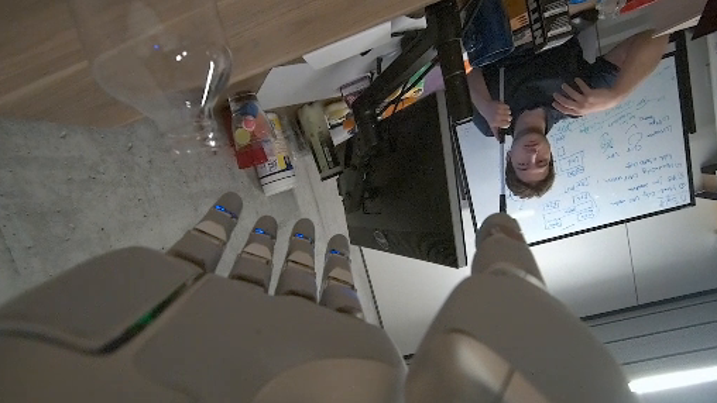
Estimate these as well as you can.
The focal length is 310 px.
Prompt: Range to the spot at pixel 633,274?
Response: 6.7 ft

Prompt: Answer this for the image: the spot at pixel 109,44 closer to the camera than the spot at pixel 666,223?
Response: Yes

Prompt: What is the distance between the camera and the spot at pixel 586,238?
Response: 6.8 ft

Prompt: what depth is the spot at pixel 649,227 at
Response: 6.6 ft

Prompt: Need depth of the spot at pixel 590,258 from the camera.
Response: 6.8 ft

Prompt: distance the spot at pixel 649,227 and the spot at pixel 590,258
Response: 1.3 ft

